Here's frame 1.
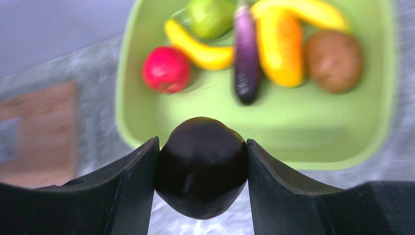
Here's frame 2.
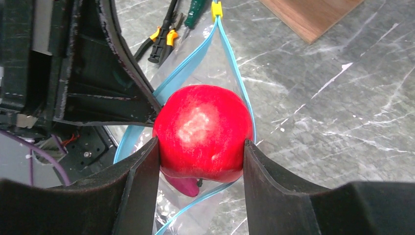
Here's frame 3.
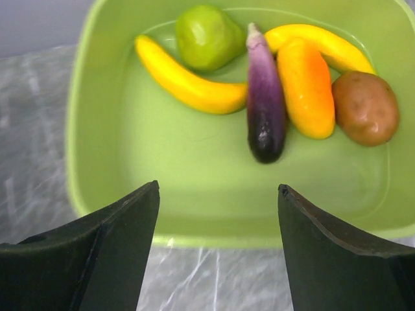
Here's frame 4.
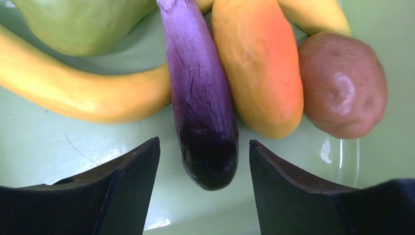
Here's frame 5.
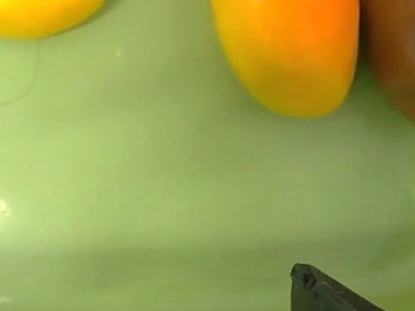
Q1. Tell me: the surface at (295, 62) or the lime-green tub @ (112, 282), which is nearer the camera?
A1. the surface at (295, 62)

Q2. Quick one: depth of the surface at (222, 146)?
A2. roughly 25.4 centimetres

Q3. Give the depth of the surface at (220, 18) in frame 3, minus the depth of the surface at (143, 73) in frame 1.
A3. -6.9 centimetres

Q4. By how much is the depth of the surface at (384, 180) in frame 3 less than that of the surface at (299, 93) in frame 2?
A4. 6.9 centimetres

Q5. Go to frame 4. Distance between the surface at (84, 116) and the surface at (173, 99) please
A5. roughly 5.8 centimetres

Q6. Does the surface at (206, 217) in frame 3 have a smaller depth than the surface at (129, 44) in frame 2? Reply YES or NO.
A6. YES

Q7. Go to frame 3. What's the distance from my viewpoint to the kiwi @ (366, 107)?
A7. roughly 28.7 centimetres

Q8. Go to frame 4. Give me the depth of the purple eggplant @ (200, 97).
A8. roughly 13.5 centimetres

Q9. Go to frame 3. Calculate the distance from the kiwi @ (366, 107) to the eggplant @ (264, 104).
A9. roughly 10.8 centimetres

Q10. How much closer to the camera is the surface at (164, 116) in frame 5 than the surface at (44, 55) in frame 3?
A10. 12.6 centimetres

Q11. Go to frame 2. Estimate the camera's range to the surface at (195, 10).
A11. roughly 43.3 centimetres

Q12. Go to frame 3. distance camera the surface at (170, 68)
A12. roughly 32.2 centimetres

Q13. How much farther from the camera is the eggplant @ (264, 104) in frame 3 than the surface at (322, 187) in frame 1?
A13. 23.0 centimetres

